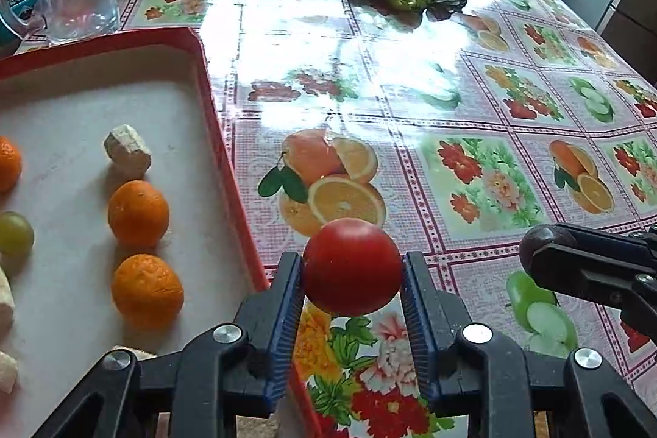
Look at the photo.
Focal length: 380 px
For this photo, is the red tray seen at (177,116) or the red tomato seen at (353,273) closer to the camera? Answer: The red tomato
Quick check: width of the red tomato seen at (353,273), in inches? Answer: 1.2 in
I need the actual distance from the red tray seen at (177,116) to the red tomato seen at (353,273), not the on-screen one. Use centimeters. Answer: 19.8 cm
